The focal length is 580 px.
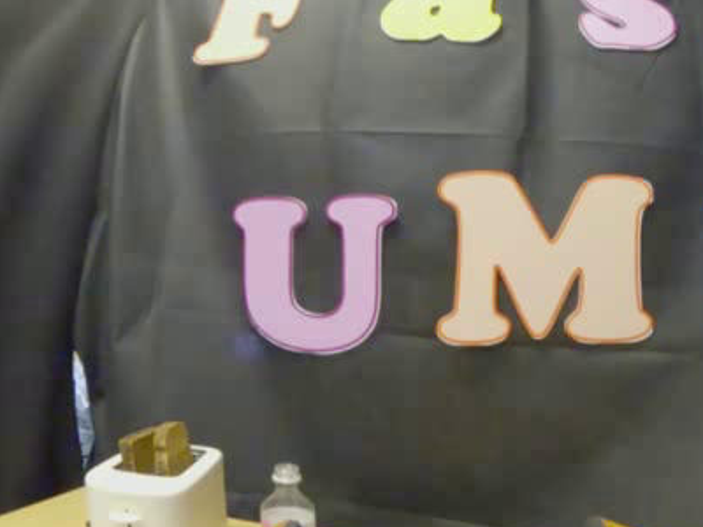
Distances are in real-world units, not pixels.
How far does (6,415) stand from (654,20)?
1581 mm

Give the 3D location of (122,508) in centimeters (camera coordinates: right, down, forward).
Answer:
(-26.0, 29.1, 53.3)

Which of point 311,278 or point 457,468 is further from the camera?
point 311,278

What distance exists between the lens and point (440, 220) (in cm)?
97.3

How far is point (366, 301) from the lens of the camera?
97.4cm

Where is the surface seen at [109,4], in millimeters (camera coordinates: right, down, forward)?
(-606, -709, 1159)

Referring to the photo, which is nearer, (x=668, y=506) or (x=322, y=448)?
(x=668, y=506)

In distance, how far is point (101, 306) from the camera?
1.136 metres

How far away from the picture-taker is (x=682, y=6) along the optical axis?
95.6 centimetres

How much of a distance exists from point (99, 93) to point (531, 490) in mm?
1271

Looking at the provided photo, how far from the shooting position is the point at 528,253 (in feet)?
3.009

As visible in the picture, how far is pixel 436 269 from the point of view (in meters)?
0.954

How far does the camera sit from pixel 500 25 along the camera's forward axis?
3.399ft

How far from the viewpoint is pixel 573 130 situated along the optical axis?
3.125 feet

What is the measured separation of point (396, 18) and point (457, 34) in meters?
0.141

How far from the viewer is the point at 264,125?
43.79 inches

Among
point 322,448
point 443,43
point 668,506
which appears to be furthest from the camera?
point 443,43

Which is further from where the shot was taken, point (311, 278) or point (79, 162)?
point (79, 162)

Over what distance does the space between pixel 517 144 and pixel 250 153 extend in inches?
20.00

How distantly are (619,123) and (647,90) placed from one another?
0.357 feet

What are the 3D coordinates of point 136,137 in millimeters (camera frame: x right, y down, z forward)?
(-479, -316, 1176)

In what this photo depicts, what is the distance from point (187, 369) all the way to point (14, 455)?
17.03 inches

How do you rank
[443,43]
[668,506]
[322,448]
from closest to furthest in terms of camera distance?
1. [668,506]
2. [322,448]
3. [443,43]
